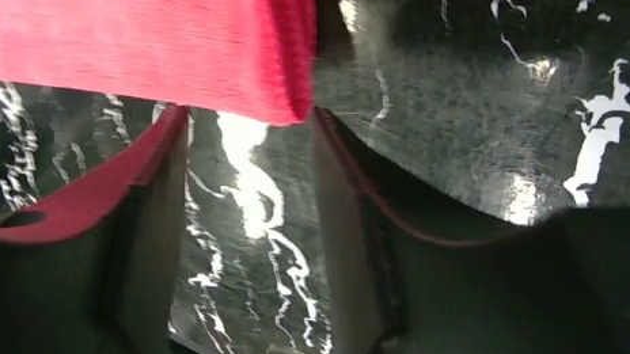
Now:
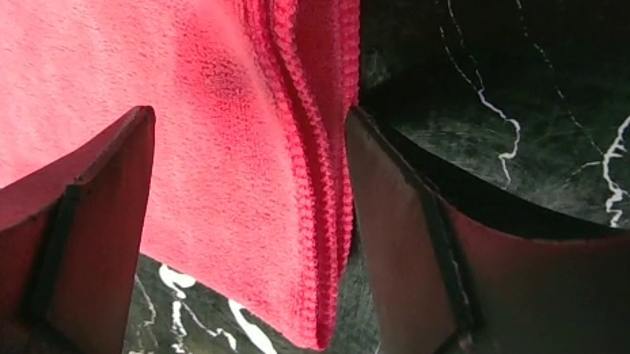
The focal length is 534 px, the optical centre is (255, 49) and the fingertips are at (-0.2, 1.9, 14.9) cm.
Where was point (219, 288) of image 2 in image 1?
[197, 99]
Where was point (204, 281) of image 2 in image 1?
[184, 99]
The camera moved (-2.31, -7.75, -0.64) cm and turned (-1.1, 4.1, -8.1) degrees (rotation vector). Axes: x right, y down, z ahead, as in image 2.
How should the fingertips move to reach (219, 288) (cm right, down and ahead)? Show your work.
Match in image 1: (197, 99)
Lens distortion: small
With the camera's turn undone = (197, 99) rotated by (1.1, -4.1, 8.1) degrees = (152, 78)
Parallax in y = 78 - 288 = -210 px
Pixels from centre = 78 - 49 = 29 px
Depth = (focal length * move down - pixels from centre * move ahead) / parallax = (534 * (-7.75) - 29 * (-0.64)) / (-210) = (-4138.5 - (-18.56)) / (-210) = -4119.94 / (-210) = 19.6 cm
Right of the camera = (x - centre x) * depth / focal length = (219 - 255) * 19.6 / 534 = -1.3 cm
Down from the camera = (y - centre y) * depth / focal length = (288 - 49) * 19.6 / 534 = 8.8 cm
Offset = (right, down, depth) - fingertips = (-1.3, 8.8, 19.6) - (-0.2, 1.9, 14.9) = (-1.1, 6.9, 4.7) cm
Would the fingertips close on that exact spot? no
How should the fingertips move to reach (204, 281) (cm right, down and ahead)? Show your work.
Match in image 1: (184, 99)
Lens distortion: small
With the camera's turn undone = (184, 99) rotated by (1.1, -4.1, 8.1) degrees = (139, 76)
Parallax in y = 76 - 281 = -205 px
Pixels from centre = 76 - 49 = 27 px
Depth = (focal length * move down - pixels from centre * move ahead) / parallax = (534 * (-7.75) - 27 * (-0.64)) / (-205) = (-4138.5 - (-17.28)) / (-205) = -4121.22 / (-205) = 20.1 cm
Right of the camera = (x - centre x) * depth / focal length = (204 - 255) * 20.1 / 534 = -1.9 cm
Down from the camera = (y - centre y) * depth / focal length = (281 - 49) * 20.1 / 534 = 8.7 cm
Offset = (right, down, depth) - fingertips = (-1.9, 8.7, 20.1) - (-0.2, 1.9, 14.9) = (-1.7, 6.8, 5.2) cm
Would the fingertips close on that exact spot? no
